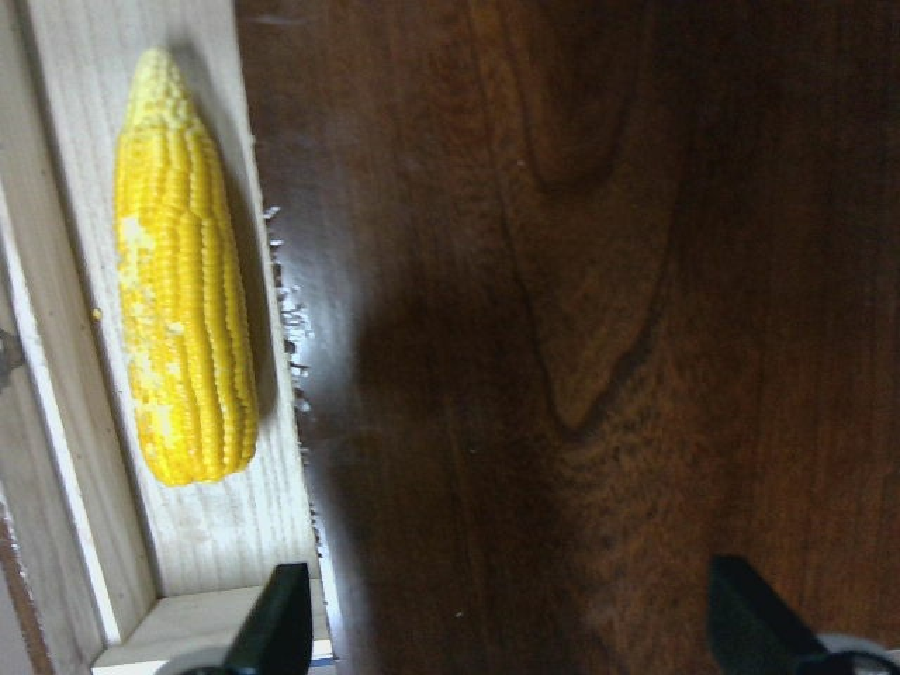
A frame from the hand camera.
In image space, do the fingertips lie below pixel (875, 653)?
no
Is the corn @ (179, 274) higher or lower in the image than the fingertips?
higher
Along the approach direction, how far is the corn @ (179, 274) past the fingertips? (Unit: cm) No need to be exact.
approximately 11 cm
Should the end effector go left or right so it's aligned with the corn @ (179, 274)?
left
